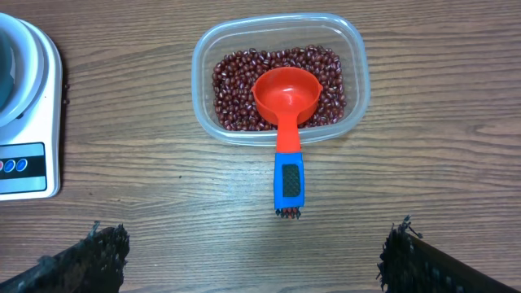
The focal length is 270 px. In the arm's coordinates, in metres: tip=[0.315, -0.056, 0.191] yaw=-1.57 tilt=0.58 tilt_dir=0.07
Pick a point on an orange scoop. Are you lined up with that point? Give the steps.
Orange scoop: at (286, 89)
Spot straight below the gripper: (266, 203)
Offset right in the image: about 0.022 m
Offset up in the image: about 0.122 m
Image right, in the arm's axes = (cos(yaw), sin(yaw)) = (cos(-1.57), sin(-1.57)) = (0.001, -1.000)
Image up, in the arm's axes = (-sin(yaw), cos(yaw)) = (1.000, 0.001)
Move = offset right * image right + offset up * image up = 0.022 * (0.001, -1.000) + 0.122 * (1.000, 0.001) = (0.122, -0.022) m
Goal = tip + move = (0.315, -0.056) + (0.122, -0.022) = (0.437, -0.078) m
Distance to move = sqrt(0.122^2 + (-0.022)^2) = 0.124 m
Lined up (within 0.02 m)? 0.124 >= 0.02, so no
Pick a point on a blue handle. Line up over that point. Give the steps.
Blue handle: at (288, 181)
Spot straight below the gripper: (266, 203)
Offset right in the image: about 0.018 m
Offset up in the image: about 0.023 m
Image right, in the arm's axes = (cos(yaw), sin(yaw)) = (cos(-1.57), sin(-1.57)) = (0.001, -1.000)
Image up, in the arm's axes = (-sin(yaw), cos(yaw)) = (1.000, 0.001)
Move = offset right * image right + offset up * image up = 0.018 * (0.001, -1.000) + 0.023 * (1.000, 0.001) = (0.023, -0.018) m
Goal = tip + move = (0.315, -0.056) + (0.023, -0.018) = (0.338, -0.074) m
Distance to move = sqrt(0.023^2 + (-0.018)^2) = 0.029 m
Lined up before the move (within 0.02 m)? 0.029 >= 0.02, so no
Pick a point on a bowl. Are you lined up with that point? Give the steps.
Bowl: at (279, 32)
Spot straight below the gripper: (266, 203)
Offset right in the image: about 0.013 m
Offset up in the image: about 0.167 m
Image right, in the arm's axes = (cos(yaw), sin(yaw)) = (cos(-1.57), sin(-1.57)) = (0.001, -1.000)
Image up, in the arm's axes = (-sin(yaw), cos(yaw)) = (1.000, 0.001)
Move = offset right * image right + offset up * image up = 0.013 * (0.001, -1.000) + 0.167 * (1.000, 0.001) = (0.167, -0.013) m
Goal = tip + move = (0.315, -0.056) + (0.167, -0.013) = (0.482, -0.069) m
Distance to move = sqrt(0.167^2 + (-0.013)^2) = 0.168 m
Lined up (within 0.02 m)? 0.168 >= 0.02, so no
